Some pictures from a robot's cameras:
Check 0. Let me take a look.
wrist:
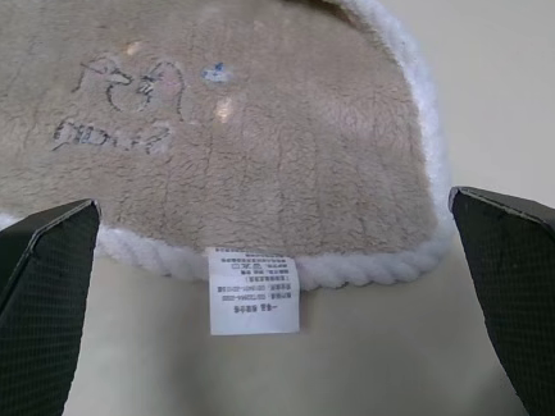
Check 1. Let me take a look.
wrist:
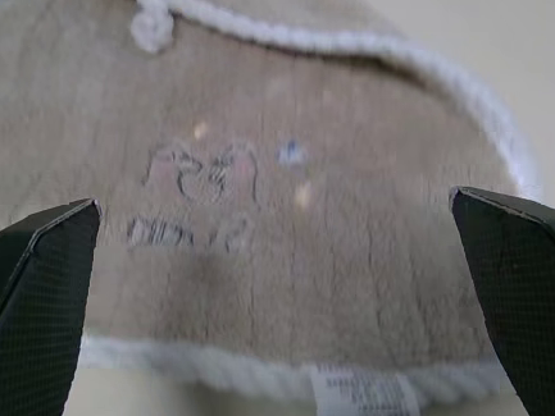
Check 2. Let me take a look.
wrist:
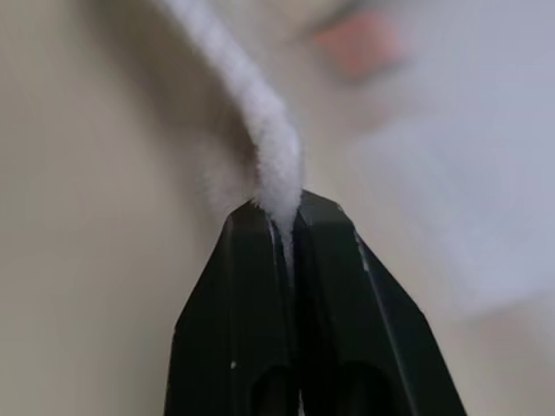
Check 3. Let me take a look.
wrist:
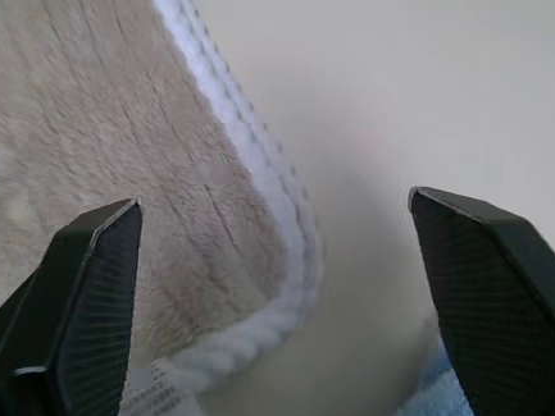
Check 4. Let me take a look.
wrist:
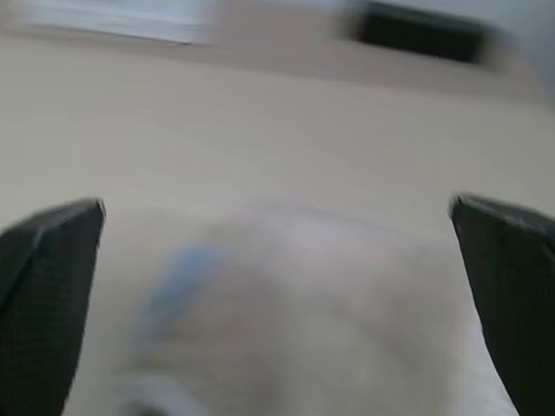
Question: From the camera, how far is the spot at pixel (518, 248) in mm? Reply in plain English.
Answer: The spot at pixel (518, 248) sits 82mm from the camera.

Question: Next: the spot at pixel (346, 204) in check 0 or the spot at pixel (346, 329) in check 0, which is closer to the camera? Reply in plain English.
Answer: Depth-wise, of the spot at pixel (346, 204) in check 0 and the spot at pixel (346, 329) in check 0, the nearer is the spot at pixel (346, 329) in check 0.

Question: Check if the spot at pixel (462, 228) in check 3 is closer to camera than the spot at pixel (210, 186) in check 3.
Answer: yes

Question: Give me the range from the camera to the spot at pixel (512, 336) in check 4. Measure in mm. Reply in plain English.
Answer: The camera is separated from the spot at pixel (512, 336) in check 4 by 85mm.

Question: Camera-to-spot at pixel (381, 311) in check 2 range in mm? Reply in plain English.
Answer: The spot at pixel (381, 311) in check 2 lies at roughly 66mm from the camera.

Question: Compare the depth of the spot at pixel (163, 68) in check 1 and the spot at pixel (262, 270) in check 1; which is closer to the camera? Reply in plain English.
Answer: Of the spot at pixel (163, 68) in check 1 and the spot at pixel (262, 270) in check 1, the one in front from the camera's view is the spot at pixel (262, 270) in check 1.

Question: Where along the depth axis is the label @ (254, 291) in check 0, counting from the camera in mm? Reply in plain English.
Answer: Measured from the camera, the label @ (254, 291) in check 0 is 143mm away.

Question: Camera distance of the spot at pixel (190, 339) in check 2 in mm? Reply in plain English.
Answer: The depth of the spot at pixel (190, 339) in check 2 is 63mm.

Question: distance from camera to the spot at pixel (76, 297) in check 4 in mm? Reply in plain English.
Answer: Along the camera's viewing axis, the spot at pixel (76, 297) in check 4 is 82mm out.

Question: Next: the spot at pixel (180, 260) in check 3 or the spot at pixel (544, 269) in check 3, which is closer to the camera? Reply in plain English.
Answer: Of the spot at pixel (180, 260) in check 3 and the spot at pixel (544, 269) in check 3, the camera is closer to the spot at pixel (544, 269) in check 3.

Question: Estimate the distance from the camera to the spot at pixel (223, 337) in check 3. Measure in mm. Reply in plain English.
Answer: The depth of the spot at pixel (223, 337) in check 3 is 127mm.

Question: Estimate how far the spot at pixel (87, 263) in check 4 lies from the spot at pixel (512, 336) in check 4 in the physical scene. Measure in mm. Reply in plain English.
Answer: As the crow flies, the spot at pixel (512, 336) in check 4 to the spot at pixel (87, 263) in check 4 is 72mm.

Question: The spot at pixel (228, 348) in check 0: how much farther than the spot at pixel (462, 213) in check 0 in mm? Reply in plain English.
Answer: The camera's distance to the spot at pixel (228, 348) in check 0 is greater than its distance to the spot at pixel (462, 213) in check 0 by 31mm.

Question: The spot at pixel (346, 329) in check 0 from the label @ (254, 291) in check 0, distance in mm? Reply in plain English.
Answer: The estimated distance from the label @ (254, 291) in check 0 to the spot at pixel (346, 329) in check 0 is 27mm.

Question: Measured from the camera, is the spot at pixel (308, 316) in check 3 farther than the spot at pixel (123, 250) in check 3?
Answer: yes

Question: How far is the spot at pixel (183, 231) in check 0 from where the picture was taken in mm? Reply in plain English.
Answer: The estimated depth of the spot at pixel (183, 231) in check 0 from the camera is 147mm.

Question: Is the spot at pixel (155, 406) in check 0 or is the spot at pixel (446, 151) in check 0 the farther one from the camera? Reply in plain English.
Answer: Of the pair the spot at pixel (155, 406) in check 0 and the spot at pixel (446, 151) in check 0, the one farther out is the spot at pixel (446, 151) in check 0.

